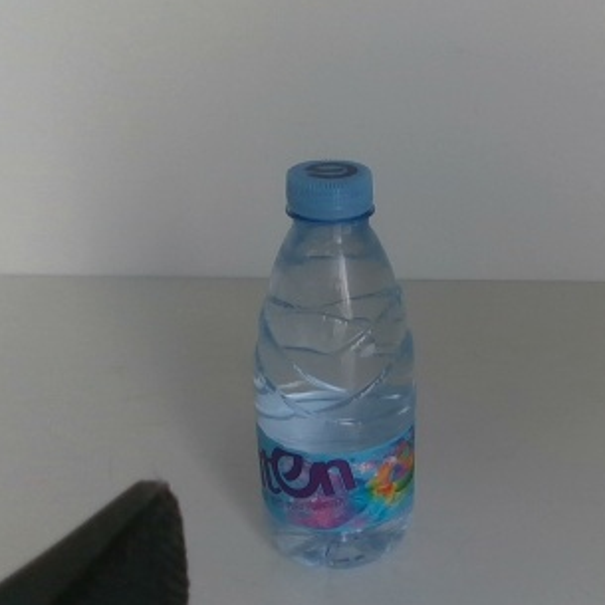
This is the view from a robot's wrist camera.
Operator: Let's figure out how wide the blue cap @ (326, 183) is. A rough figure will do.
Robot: 3cm
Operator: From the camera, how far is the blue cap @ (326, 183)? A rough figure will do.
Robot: 32cm
